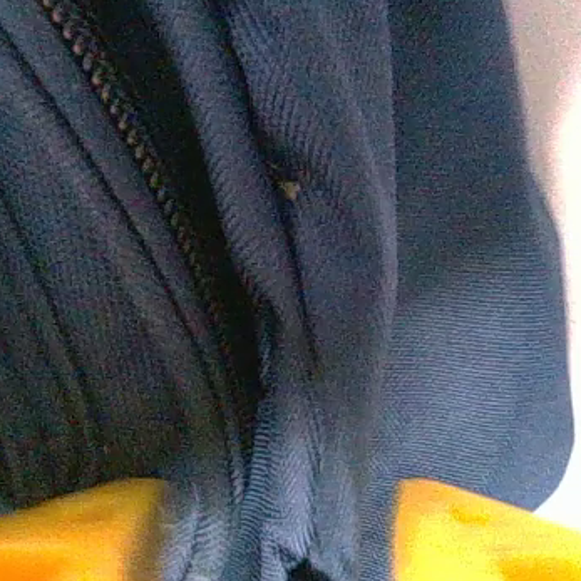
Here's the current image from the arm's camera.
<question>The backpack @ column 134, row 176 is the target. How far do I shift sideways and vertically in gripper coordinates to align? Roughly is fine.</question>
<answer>2 centimetres left, 5 centimetres up</answer>
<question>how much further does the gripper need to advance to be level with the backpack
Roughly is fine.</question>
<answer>1 centimetre</answer>
